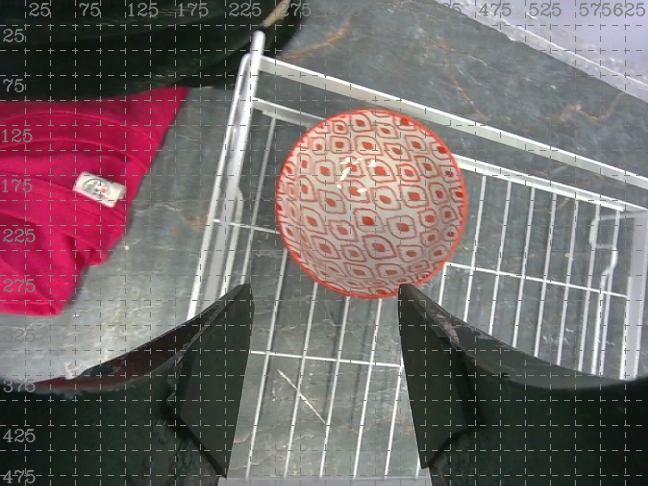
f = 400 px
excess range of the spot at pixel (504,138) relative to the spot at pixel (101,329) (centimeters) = 11.1
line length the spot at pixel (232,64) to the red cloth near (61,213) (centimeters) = 15.1
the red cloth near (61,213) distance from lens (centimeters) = 25.5
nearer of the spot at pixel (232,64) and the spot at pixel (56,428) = spot at pixel (56,428)
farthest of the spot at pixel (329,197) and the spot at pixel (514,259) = spot at pixel (514,259)
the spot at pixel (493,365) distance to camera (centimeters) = 7.5
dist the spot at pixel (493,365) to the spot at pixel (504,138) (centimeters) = 37.1
